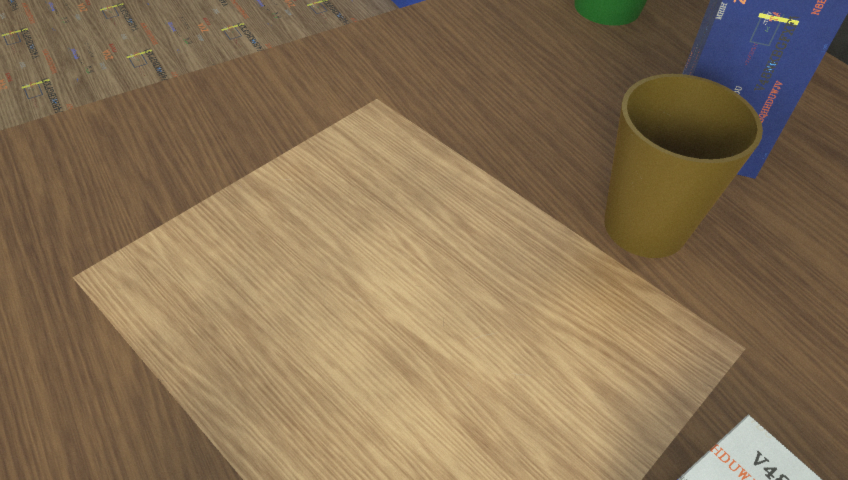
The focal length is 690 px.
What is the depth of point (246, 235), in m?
0.46
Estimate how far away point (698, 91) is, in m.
0.43
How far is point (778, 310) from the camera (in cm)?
43.3
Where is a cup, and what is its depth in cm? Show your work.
Location: (666, 180)
Edge pixels: (607, 232), (718, 83)
Size in the image = √((718 - 607)² + (232 - 83)²) = 186 px
Real size ≈ 11.5 cm
Depth = focal length × real size / size in the image = 690 × 11.5 / 186 = 42.7 cm
